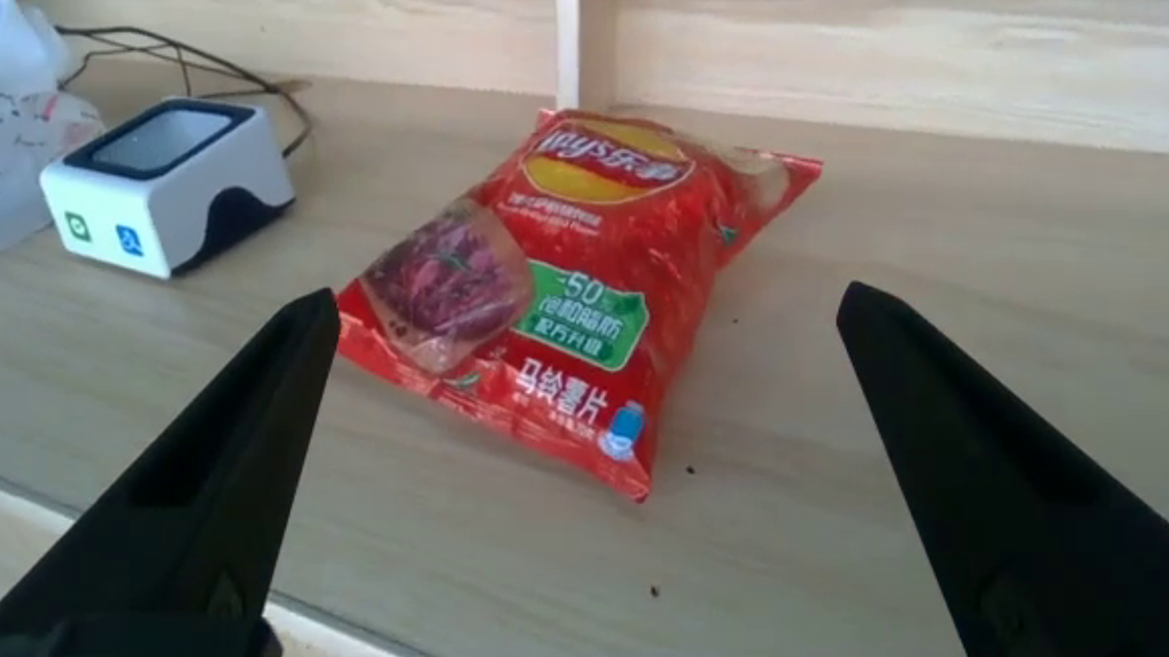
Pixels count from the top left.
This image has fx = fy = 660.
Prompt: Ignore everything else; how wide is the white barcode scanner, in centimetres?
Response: 14.7 cm

